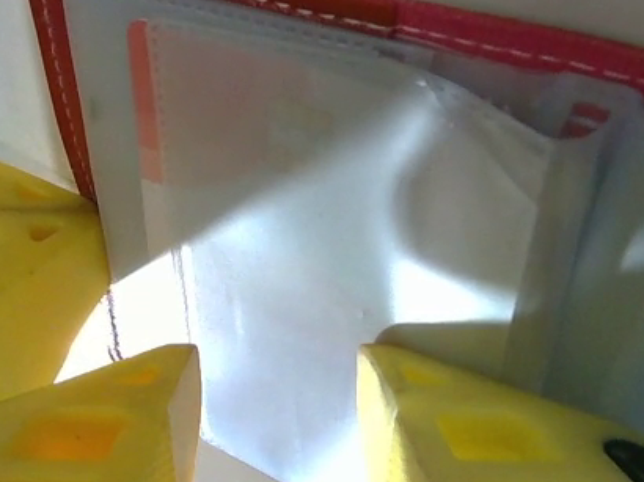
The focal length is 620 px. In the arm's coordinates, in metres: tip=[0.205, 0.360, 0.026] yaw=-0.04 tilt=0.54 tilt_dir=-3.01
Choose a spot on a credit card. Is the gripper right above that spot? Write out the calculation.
Credit card: pixel (231, 99)
Going straight down, the gripper lands at: (304, 344)
Gap right in the picture ≈ -0.013 m
Gap up in the picture ≈ 0.041 m
Picture right, in the arm's axes = (cos(yaw), sin(yaw)) = (cos(-0.04), sin(-0.04)) = (0.999, -0.040)
Picture up, in the arm's axes = (-sin(yaw), cos(yaw)) = (0.040, 0.999)
Move = gap right × picture right + gap up × picture up = -0.013 × (0.999, -0.040) + 0.041 × (0.040, 0.999) = (-0.011, 0.041) m
New position = tip + move = (0.205, 0.360) + (-0.011, 0.041) = (0.194, 0.401) m
Distance to move = √((-0.011)² + 0.041²) = 0.042 m
Lined up (within 0.02 m)? 0.042 ≥ 0.02, so no
